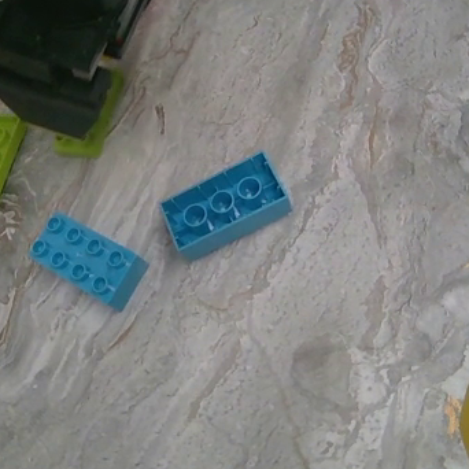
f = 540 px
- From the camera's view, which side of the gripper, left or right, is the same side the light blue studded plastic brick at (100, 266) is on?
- left
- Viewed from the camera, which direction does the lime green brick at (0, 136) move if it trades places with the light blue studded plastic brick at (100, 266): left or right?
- right
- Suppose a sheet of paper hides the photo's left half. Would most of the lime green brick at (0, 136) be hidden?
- yes
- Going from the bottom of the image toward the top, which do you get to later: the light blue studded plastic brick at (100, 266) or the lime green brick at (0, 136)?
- the lime green brick
